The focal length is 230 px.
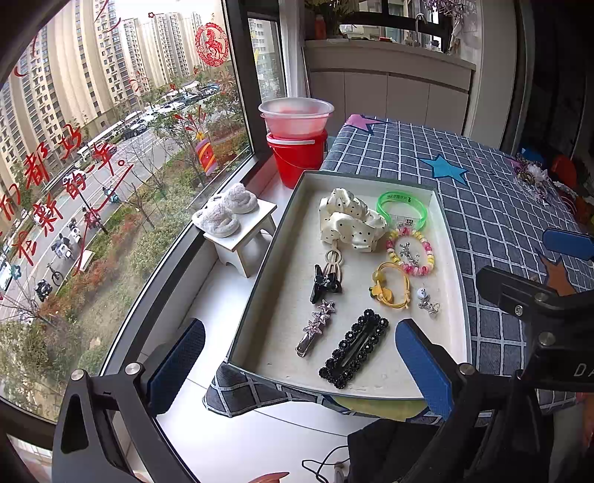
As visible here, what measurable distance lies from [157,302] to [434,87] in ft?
6.319

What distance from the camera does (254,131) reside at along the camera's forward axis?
121.0 centimetres

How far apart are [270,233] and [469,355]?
0.938 metres

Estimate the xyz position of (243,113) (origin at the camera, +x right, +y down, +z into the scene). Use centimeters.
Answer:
(-32.1, -80.6, 111.0)

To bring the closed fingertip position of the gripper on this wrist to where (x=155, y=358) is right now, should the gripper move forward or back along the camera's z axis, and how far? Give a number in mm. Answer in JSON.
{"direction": "back", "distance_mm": 61}

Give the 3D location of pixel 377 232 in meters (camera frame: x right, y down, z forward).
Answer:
(0.092, -0.026, 0.260)

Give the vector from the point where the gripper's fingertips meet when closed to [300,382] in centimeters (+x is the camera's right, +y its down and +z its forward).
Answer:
(0.1, 8.0, 5.2)

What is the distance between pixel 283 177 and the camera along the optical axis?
51.59 inches

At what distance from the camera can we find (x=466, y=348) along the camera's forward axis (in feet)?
0.498

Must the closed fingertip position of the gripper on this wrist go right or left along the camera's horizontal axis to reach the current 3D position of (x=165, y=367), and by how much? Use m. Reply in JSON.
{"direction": "left", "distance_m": 0.050}

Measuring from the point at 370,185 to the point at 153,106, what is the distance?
80.6 cm

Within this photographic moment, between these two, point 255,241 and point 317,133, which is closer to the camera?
point 255,241

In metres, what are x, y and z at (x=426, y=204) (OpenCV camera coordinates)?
(0.196, -0.076, 0.311)

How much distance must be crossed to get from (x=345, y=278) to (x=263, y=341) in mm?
111

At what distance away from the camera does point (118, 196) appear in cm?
55.8

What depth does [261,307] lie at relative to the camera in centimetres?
22.6

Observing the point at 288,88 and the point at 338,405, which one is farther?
the point at 288,88

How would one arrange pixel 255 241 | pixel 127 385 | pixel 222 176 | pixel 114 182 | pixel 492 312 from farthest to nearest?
pixel 222 176
pixel 255 241
pixel 114 182
pixel 492 312
pixel 127 385

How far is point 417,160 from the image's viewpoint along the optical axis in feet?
1.408

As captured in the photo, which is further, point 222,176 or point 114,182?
point 222,176

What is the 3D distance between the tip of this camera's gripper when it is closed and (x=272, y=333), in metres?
0.100

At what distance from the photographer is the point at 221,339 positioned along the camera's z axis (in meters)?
0.797

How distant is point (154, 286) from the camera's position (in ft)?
2.412

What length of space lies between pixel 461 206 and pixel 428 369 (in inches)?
14.38

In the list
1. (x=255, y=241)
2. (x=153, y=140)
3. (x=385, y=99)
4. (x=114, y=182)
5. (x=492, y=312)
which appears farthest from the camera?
(x=385, y=99)

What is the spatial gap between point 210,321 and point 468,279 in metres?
0.873

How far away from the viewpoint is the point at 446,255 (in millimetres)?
244
